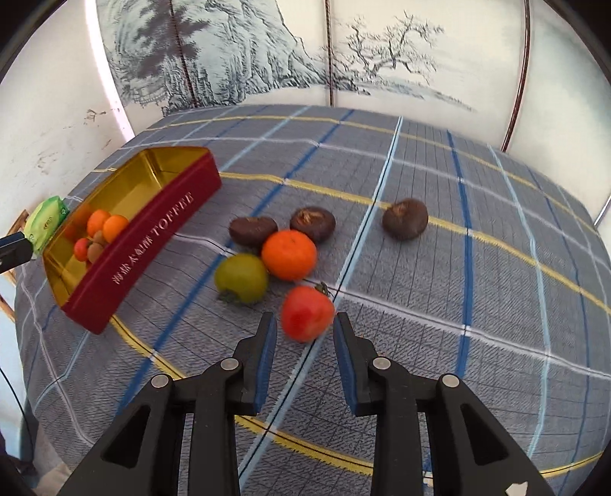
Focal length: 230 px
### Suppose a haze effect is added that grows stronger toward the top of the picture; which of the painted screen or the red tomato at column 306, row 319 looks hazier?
the painted screen

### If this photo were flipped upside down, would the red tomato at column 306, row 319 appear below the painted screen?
no

